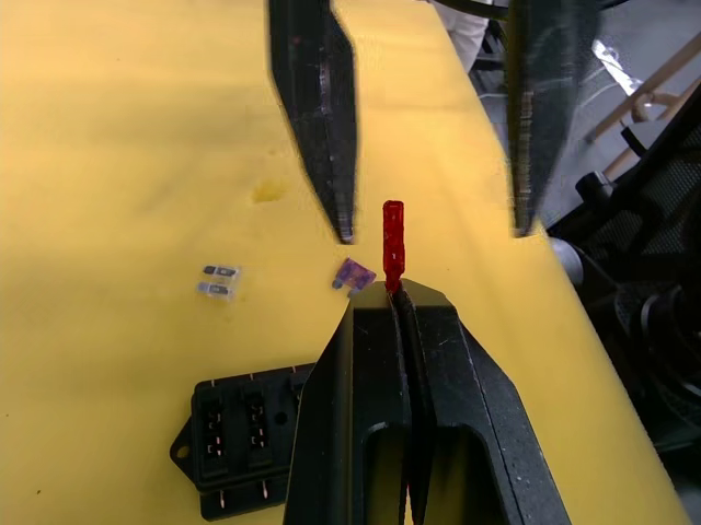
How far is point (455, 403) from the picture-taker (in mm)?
61

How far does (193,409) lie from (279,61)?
12.0 centimetres

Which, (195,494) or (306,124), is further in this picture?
(195,494)

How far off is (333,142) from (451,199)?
0.184m

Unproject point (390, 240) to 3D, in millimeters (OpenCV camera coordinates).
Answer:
(10, -4, 98)

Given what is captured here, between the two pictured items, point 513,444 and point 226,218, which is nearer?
point 513,444

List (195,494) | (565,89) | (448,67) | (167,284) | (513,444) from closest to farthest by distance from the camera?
(513,444), (565,89), (195,494), (167,284), (448,67)

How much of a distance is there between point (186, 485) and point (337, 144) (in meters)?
0.138

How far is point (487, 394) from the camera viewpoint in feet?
0.208

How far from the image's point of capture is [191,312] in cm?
19.1

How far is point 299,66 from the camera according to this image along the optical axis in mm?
88

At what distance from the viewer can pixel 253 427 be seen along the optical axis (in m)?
0.149

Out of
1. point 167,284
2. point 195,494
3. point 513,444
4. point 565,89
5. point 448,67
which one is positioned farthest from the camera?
point 448,67

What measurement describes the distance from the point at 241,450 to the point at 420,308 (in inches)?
4.01

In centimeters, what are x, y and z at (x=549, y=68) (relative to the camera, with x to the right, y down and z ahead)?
(3.9, -3.6, 8.0)

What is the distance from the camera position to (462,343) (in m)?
0.069

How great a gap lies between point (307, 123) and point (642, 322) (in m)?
0.344

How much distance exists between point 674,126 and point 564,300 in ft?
1.622

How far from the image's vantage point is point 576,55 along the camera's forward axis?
0.261ft

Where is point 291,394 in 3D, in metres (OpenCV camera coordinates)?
(-0.020, 0.052, 0.159)

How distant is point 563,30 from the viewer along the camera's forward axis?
0.078m

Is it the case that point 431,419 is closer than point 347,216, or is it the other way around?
point 431,419

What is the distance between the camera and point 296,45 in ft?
0.287
